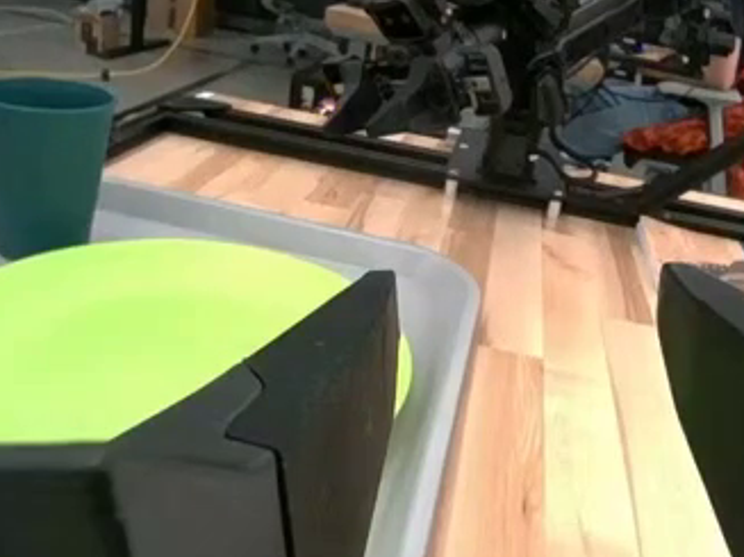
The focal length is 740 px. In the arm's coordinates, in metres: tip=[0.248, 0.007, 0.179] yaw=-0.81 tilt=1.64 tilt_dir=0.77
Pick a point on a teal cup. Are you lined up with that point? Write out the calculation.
Teal cup: pixel (44, 117)
Where the gripper would land if lowered straight down: below the image
Offset right in the image ~ -0.255 m
Offset up in the image ~ 0.347 m
Image right, in the arm's axes = (cos(yaw), sin(yaw)) = (cos(-0.81), sin(-0.81)) = (0.689, -0.724)
Image up, in the arm's axes = (-sin(yaw), cos(yaw)) = (0.724, 0.689)
Move = offset right * image right + offset up * image up = -0.255 * (0.689, -0.724) + 0.347 * (0.724, 0.689) = (0.076, 0.424) m
Goal = tip + move = (0.248, 0.007) + (0.076, 0.424) = (0.324, 0.431) m
Distance to move = sqrt(0.076**2 + 0.424**2) = 0.431 m
Lined up (within 0.02 m)? 0.431 >= 0.02, so no
